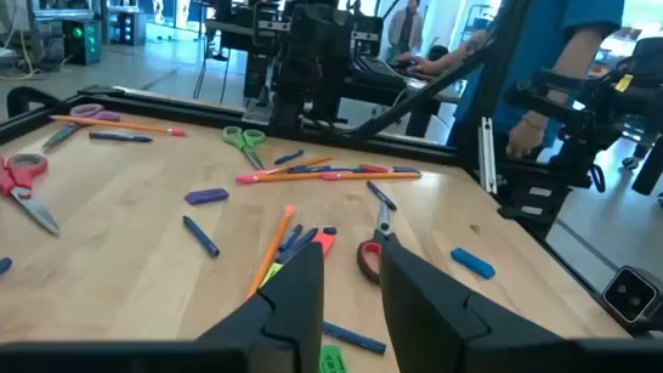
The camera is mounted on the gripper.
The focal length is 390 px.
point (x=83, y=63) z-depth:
4.43 m.
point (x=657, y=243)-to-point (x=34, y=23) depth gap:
1.02 m.
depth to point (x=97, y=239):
0.36 m.
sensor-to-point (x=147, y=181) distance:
0.48 m.
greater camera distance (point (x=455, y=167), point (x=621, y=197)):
Point (x=621, y=197).
